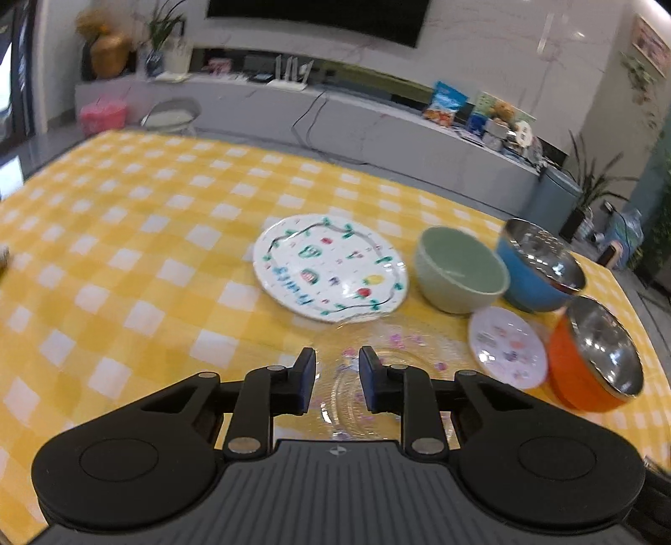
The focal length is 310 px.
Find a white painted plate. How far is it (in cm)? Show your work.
Pixel: (327, 267)
Edges: (253, 259), (407, 278)
Size in pixels = sqrt((407 - 253)^2 + (278 - 259)^2) = 155 px
Real size ≈ 14.7 cm
Depth = focal length * real size / size in pixels = 310 * 14.7 / 155 = 29.4 cm
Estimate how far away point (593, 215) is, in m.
1.736
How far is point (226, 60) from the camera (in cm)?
148.6
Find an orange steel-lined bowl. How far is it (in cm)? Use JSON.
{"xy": [592, 385], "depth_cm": 18.9}
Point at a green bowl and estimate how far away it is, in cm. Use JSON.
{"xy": [448, 281], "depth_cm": 24.9}
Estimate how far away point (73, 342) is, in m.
0.177
